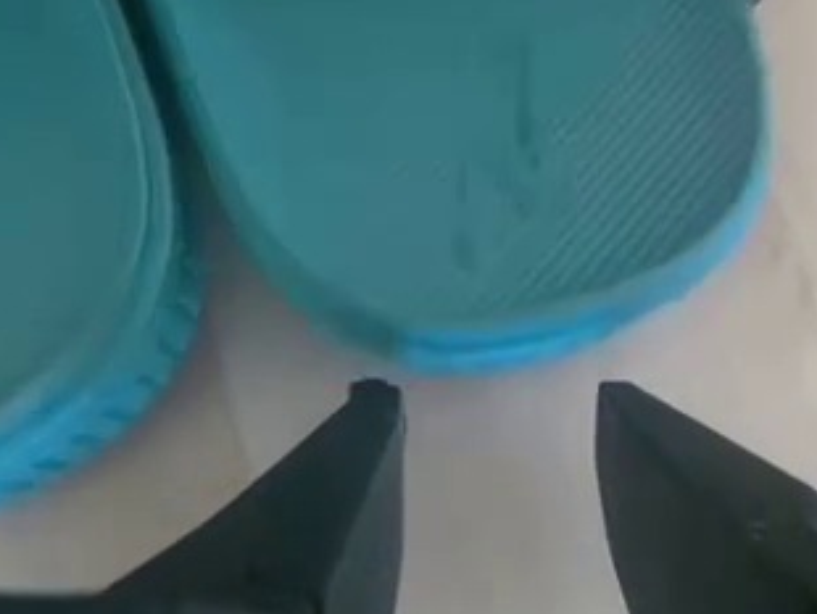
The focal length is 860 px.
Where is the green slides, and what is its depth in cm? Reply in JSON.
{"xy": [436, 88], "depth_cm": 11.7}
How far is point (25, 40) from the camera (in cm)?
11.5
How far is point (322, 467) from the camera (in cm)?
8.1
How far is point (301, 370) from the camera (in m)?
0.136
